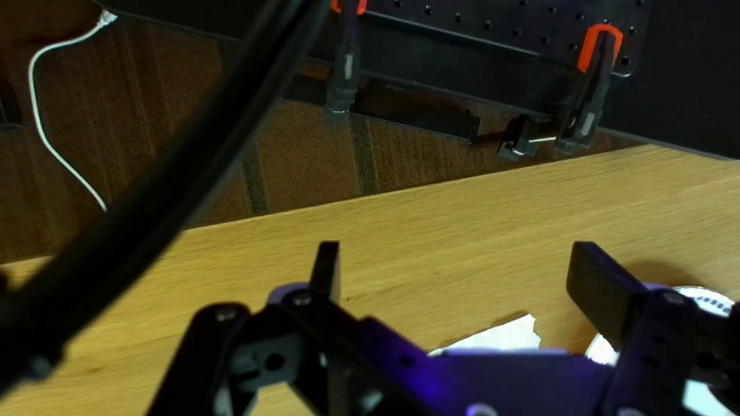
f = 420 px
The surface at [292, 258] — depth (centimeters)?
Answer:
44.5
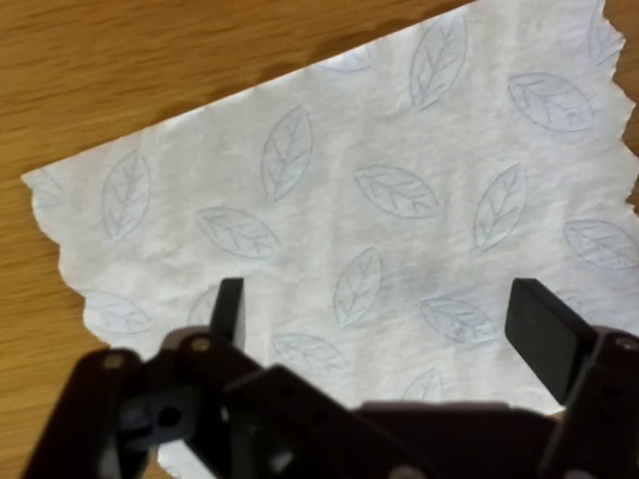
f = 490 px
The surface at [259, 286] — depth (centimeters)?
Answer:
21.8
